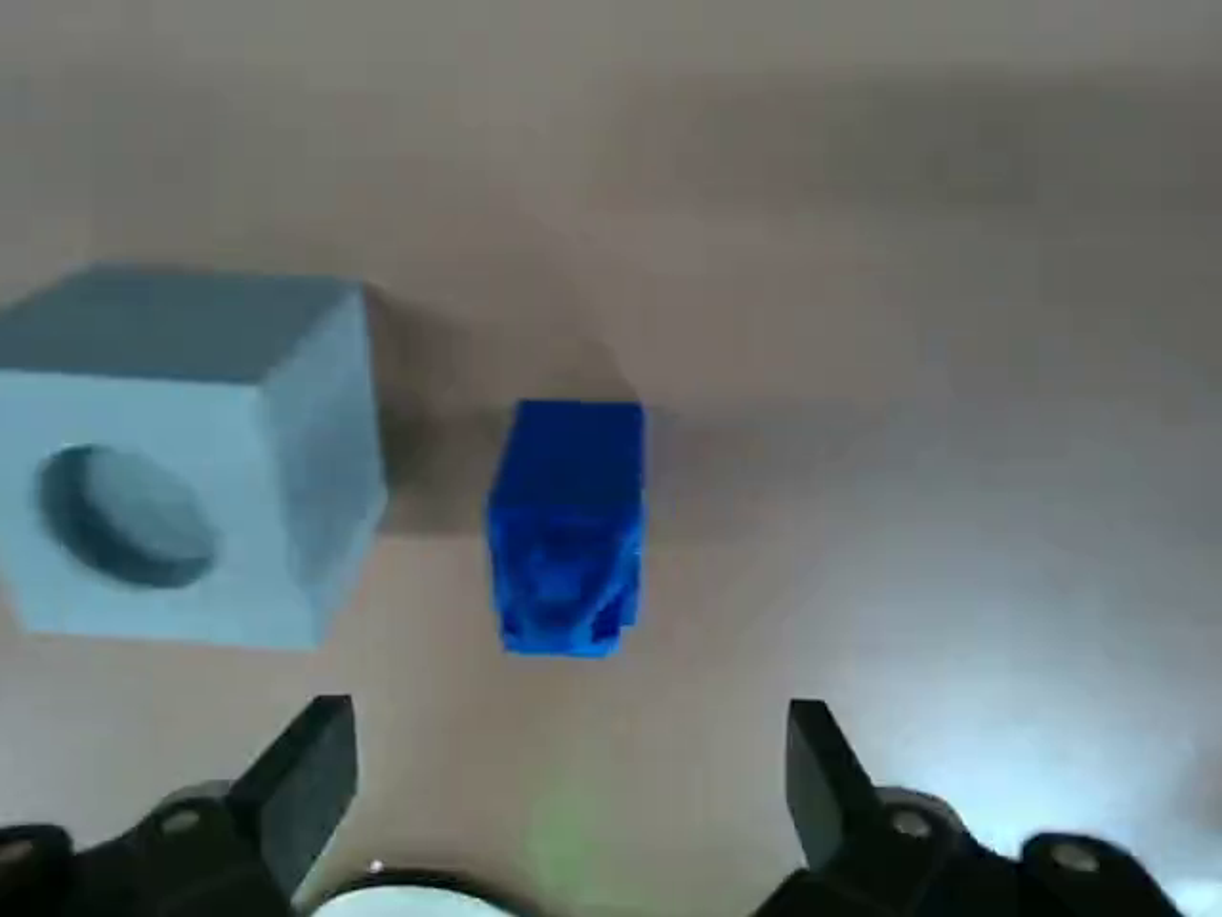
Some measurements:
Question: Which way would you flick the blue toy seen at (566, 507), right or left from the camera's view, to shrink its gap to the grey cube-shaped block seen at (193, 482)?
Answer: left

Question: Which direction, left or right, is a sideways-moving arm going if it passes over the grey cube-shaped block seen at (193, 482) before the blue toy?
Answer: right

